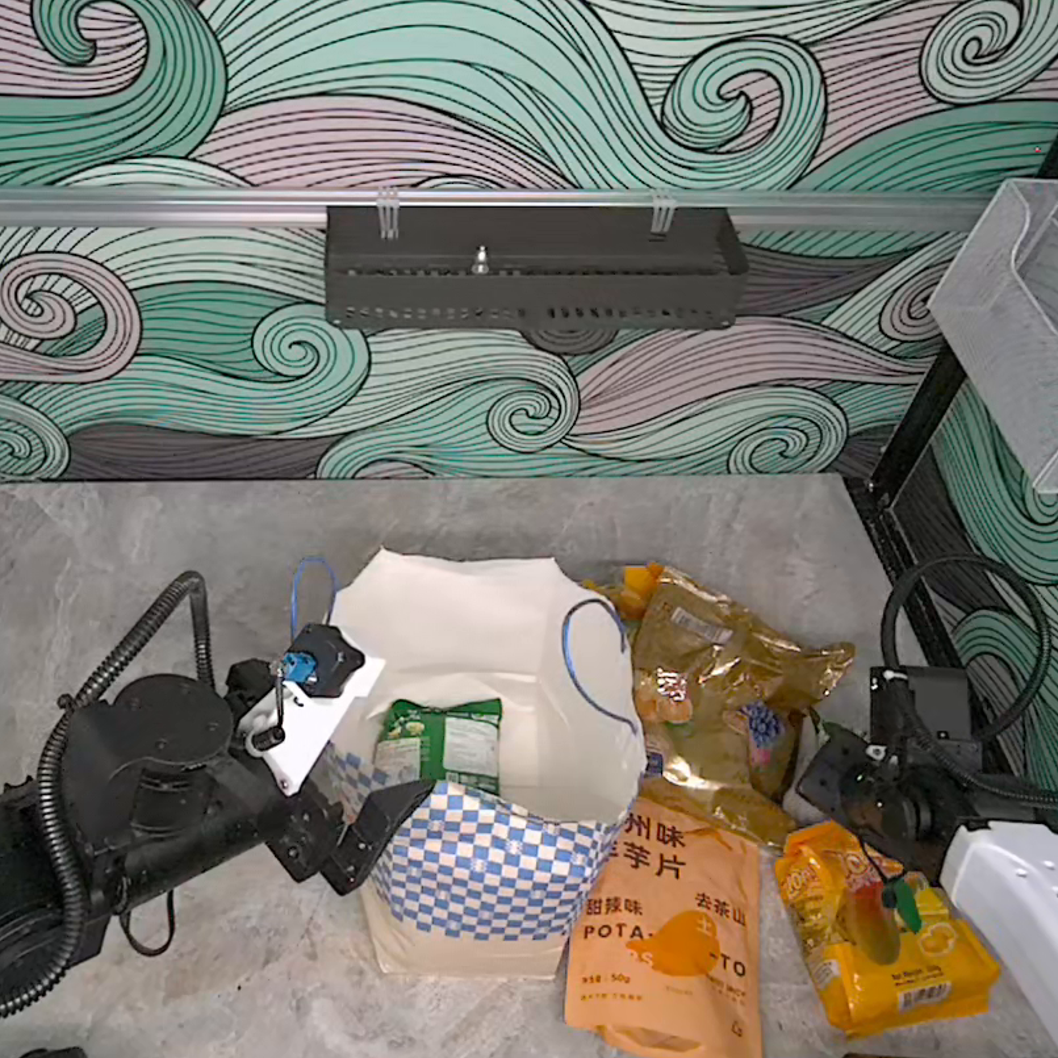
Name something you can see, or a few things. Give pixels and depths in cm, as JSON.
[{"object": "orange potato chips bag", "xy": [674, 889], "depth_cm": 86.9}]
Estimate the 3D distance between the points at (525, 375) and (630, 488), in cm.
21.7
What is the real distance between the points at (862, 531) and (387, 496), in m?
0.611
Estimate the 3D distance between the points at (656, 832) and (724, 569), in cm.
38.4
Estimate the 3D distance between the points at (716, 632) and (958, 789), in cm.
39.4
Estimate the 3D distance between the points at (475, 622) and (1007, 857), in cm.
46.8
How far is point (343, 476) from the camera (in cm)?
128.4
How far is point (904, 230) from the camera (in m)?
1.027
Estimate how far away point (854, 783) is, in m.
0.738
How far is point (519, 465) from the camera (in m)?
1.266
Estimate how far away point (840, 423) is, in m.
1.245
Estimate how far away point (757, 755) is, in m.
0.936
